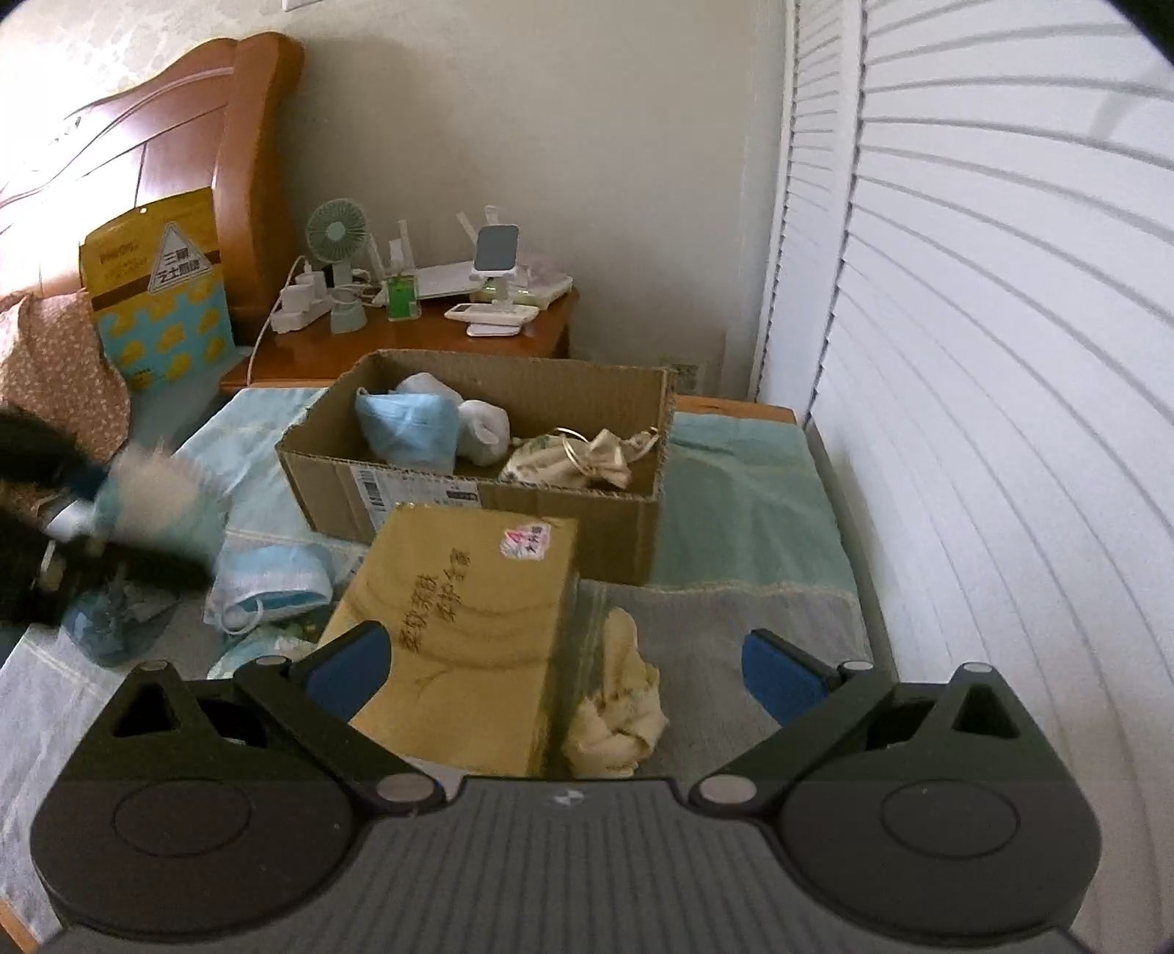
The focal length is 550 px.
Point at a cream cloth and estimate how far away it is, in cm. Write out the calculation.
Location: (617, 705)
Endpoints: (595, 692), (667, 717)
Span in the image = √((667 - 595)² + (717 - 692)²) = 76 px
Real span ≈ 3.3 cm
Distance from the camera = focal length · real span / span in the image = 550 · 3.3 / 76 = 23.9 cm
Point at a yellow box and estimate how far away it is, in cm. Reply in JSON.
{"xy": [470, 617], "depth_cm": 20.9}
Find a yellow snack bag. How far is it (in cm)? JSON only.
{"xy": [158, 278], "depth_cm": 64.6}
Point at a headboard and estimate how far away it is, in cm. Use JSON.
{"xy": [169, 131], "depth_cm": 67.6}
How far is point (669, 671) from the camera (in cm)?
25.0
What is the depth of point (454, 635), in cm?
20.2
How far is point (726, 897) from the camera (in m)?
0.038
